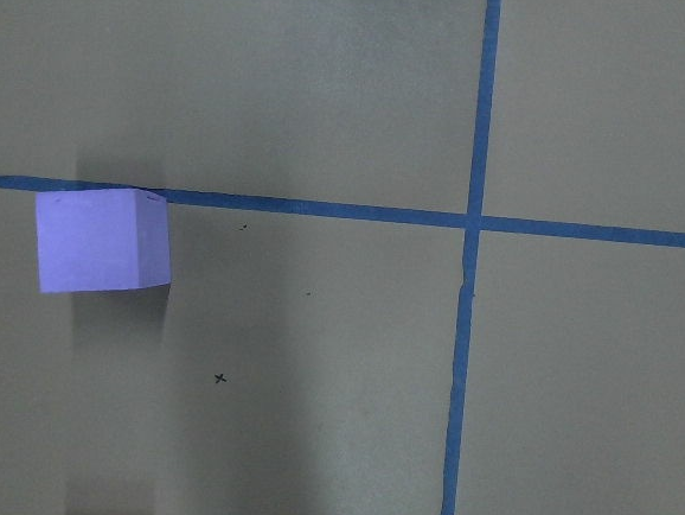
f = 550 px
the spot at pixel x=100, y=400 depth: 0.387 m.
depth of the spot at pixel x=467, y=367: 0.388 m.
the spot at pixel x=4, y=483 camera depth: 0.388 m.
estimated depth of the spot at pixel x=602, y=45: 0.383 m.
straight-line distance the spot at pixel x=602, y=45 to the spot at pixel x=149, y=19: 0.318 m.
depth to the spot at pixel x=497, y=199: 0.385 m.
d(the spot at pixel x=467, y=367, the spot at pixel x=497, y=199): 0.119 m.
